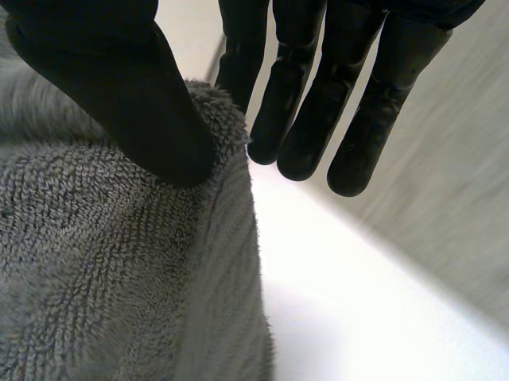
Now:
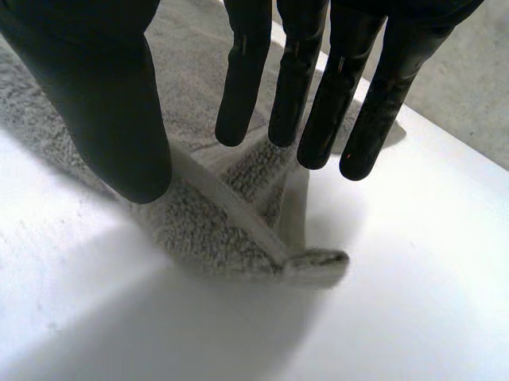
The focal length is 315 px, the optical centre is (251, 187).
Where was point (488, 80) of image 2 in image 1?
out of view
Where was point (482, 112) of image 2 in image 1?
out of view
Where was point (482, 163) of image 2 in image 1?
out of view
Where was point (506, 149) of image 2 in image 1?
out of view
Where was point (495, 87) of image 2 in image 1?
out of view
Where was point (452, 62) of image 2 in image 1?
out of view
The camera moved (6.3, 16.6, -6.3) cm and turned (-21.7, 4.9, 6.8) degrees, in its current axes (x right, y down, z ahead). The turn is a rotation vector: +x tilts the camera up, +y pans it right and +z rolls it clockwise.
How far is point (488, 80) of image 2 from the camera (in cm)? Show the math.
In image 1: out of view, so can't triangulate
Depth by eye ~ 48.1 cm
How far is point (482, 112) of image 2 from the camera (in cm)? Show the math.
In image 1: out of view, so can't triangulate
Depth by eye ~ 49.8 cm
